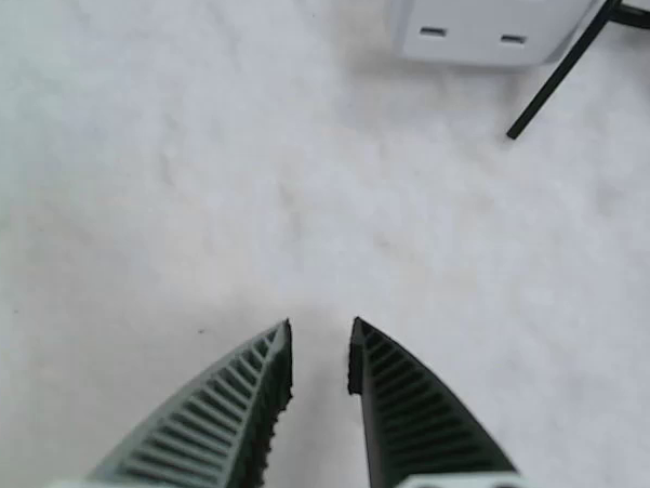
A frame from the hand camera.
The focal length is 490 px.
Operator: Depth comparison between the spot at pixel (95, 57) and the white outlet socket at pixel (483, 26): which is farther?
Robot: the spot at pixel (95, 57)
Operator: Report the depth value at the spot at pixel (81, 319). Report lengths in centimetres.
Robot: 15.1 cm
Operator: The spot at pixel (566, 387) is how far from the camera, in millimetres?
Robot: 128 mm
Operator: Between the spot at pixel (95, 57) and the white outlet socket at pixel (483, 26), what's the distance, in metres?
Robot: 0.124 m
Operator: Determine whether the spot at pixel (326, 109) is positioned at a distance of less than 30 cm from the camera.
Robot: yes
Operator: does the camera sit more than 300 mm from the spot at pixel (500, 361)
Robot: no
